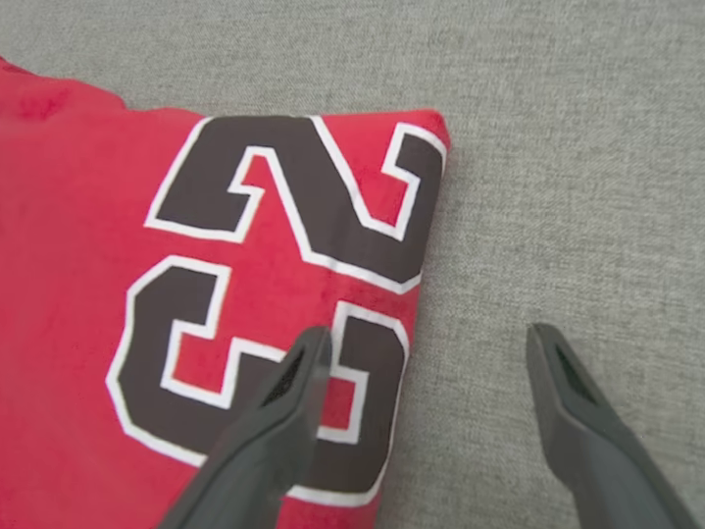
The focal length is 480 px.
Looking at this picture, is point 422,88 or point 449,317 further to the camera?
point 422,88

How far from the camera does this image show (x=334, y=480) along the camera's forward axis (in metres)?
0.10

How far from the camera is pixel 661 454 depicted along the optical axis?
3.68 inches

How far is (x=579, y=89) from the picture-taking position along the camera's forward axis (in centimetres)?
12.8

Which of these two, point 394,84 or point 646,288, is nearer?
point 646,288

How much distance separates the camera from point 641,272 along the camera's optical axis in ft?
0.35

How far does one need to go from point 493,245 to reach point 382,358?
4.2 cm

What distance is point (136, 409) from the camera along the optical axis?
0.388 ft

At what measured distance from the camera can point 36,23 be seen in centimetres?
27.6

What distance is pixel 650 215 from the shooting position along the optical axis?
109 mm

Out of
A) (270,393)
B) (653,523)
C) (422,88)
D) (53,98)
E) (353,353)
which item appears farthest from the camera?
(53,98)

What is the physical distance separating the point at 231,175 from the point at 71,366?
0.07 m

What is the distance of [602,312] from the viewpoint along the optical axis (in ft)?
0.35

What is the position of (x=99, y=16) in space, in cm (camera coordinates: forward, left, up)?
(24.9, 11.7, 11.5)

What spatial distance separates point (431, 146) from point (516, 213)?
0.03 meters

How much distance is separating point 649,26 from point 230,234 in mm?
124

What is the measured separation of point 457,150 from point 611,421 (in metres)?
0.09

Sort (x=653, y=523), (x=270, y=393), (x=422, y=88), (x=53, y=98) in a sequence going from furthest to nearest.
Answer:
(x=53, y=98), (x=422, y=88), (x=270, y=393), (x=653, y=523)

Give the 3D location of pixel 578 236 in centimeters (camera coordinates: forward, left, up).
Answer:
(11.5, -5.6, 0.7)

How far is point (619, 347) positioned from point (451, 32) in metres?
0.11

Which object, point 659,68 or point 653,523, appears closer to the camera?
point 653,523

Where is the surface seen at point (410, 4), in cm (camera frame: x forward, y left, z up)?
(16.6, -1.9, 8.6)

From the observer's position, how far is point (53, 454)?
0.15 meters
